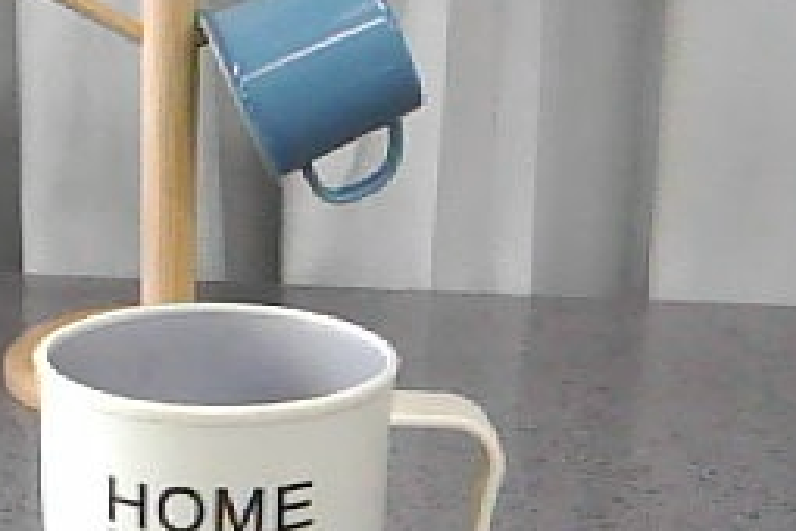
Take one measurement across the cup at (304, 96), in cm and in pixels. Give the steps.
Real size ≈ 6.8 cm
Endpoints: (244, 121), (409, 53)
Apparent size = √((409 − 244)² + (121 − 53)²) = 178 px
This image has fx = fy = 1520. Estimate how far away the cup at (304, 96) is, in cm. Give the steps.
Distance = focal length × real size / apparent size = 1520 × 6.8 / 178 = 58.1 cm
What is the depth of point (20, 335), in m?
0.63
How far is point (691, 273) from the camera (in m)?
0.75
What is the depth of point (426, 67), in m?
0.72
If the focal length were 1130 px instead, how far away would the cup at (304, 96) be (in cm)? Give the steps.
Distance = focal length × real size / apparent size = 1130 × 6.8 / 178 = 43.2 cm
